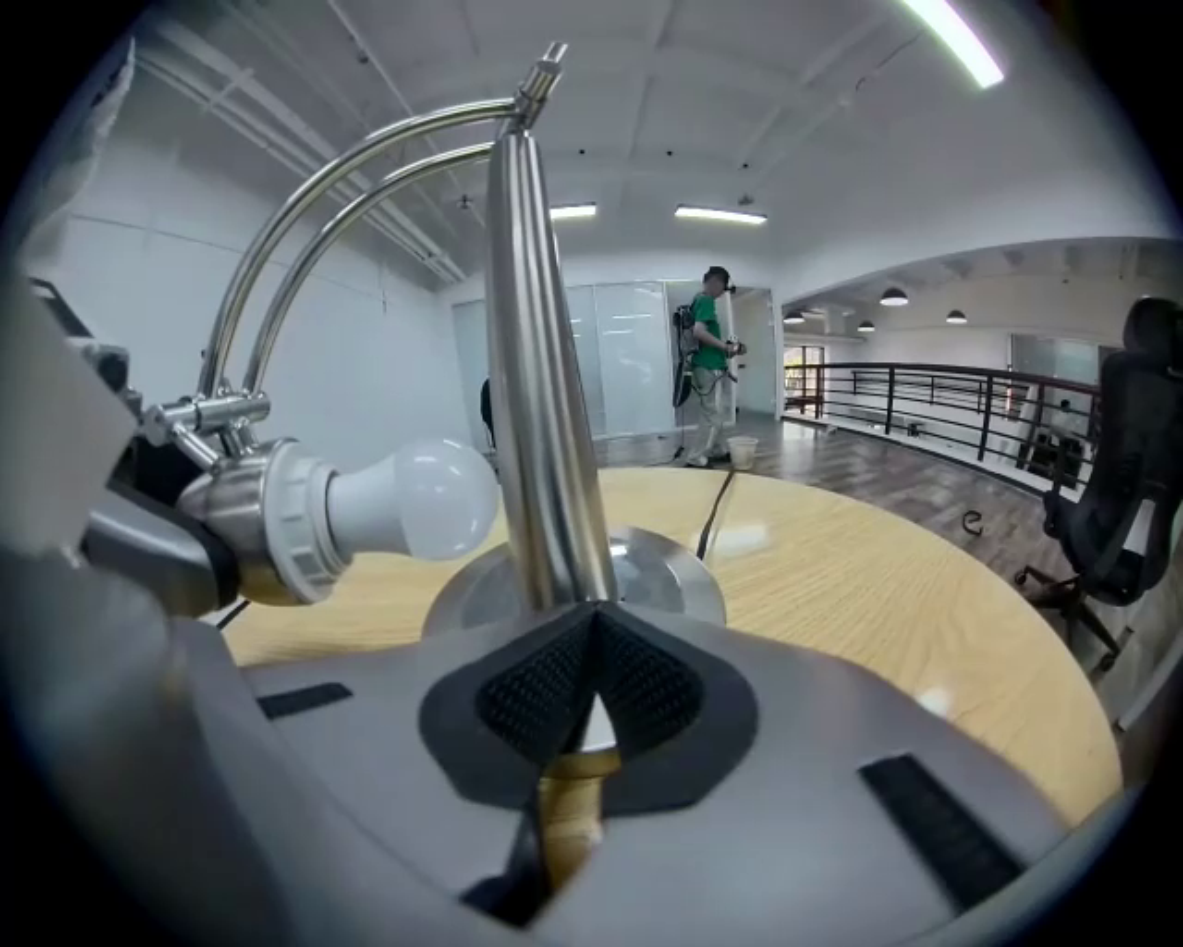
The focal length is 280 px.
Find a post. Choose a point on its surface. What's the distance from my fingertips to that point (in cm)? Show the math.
Where the fingertips would meet: at (576, 596), depth ≈ 10.7 cm
Post: at (540, 415), depth ≈ 10.3 cm
Forward = object depth - fingertip depth = 10.3 - 10.7 = -0.4 cm
Right of the fingertips ≈ -1.3 cm
Down from the fingertips ≈ -7.2 cm
Distance = √(forward² + right² + down²) = √((-0.4)² + (-1.3)² + (-7.2)²) = 7.3 cm
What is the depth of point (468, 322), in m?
3.75
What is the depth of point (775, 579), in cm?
15.8
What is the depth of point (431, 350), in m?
3.47
